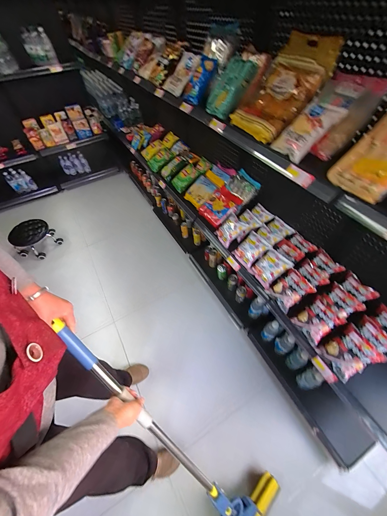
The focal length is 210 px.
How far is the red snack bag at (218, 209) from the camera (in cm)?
130.2
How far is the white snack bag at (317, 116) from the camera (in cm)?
67.5
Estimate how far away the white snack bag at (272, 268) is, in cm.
105.4
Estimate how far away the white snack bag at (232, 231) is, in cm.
122.0
